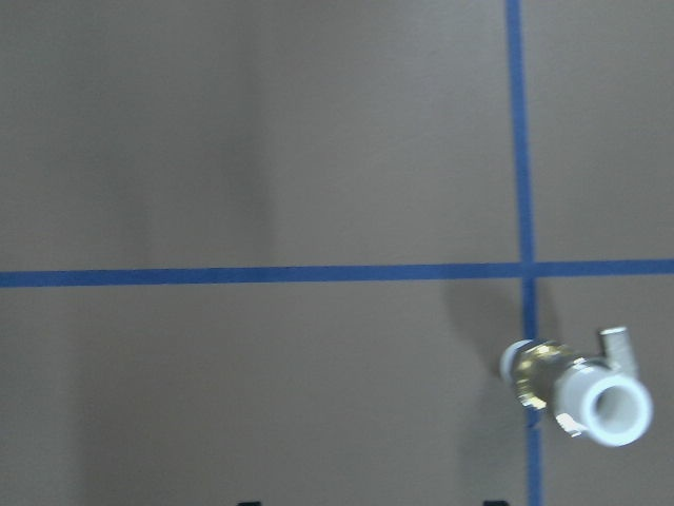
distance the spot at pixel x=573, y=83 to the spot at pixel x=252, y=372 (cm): 27.9
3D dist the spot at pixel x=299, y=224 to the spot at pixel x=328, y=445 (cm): 14.4
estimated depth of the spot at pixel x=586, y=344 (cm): 32.1
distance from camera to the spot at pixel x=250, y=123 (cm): 31.0
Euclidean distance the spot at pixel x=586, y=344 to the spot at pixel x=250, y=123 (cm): 26.1
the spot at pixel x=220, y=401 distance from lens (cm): 31.4
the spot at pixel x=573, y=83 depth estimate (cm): 31.6
